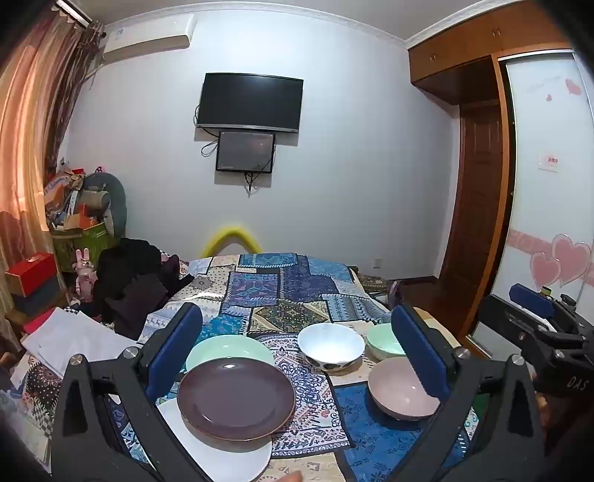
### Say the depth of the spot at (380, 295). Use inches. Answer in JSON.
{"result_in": 64}

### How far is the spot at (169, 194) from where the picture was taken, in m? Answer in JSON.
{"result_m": 1.47}

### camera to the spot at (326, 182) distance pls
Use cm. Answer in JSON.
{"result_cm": 171}

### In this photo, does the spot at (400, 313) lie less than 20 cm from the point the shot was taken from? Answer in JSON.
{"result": true}

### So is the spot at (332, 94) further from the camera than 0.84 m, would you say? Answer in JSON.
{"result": true}

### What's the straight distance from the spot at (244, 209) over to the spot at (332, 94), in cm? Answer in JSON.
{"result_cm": 114}

